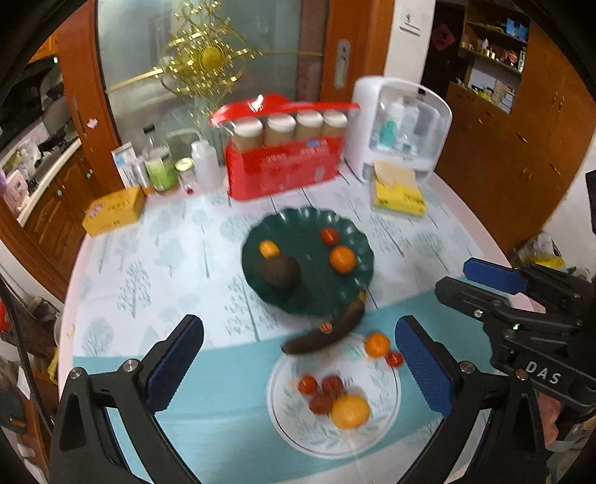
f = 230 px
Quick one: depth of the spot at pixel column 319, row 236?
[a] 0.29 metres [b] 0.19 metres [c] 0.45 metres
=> [c]
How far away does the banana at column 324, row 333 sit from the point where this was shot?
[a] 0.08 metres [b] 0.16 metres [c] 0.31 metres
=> [c]
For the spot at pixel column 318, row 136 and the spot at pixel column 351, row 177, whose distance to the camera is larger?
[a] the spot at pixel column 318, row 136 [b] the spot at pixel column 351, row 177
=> [b]
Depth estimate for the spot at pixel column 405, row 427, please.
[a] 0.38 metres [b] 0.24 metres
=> [b]
